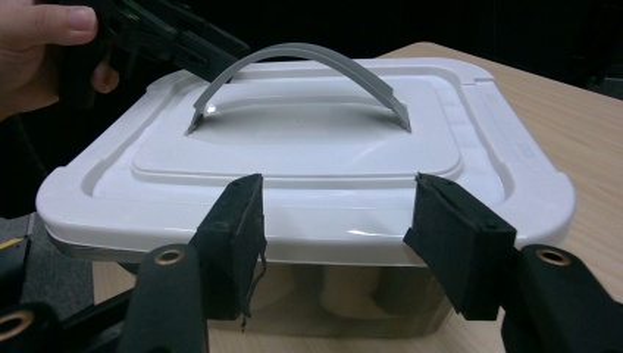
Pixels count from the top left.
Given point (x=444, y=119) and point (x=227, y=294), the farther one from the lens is point (x=444, y=119).
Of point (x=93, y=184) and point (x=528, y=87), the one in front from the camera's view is point (x=93, y=184).
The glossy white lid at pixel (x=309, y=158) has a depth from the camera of 183 millimetres.
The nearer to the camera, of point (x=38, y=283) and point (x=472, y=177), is point (x=472, y=177).
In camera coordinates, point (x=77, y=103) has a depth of 260 millimetres.
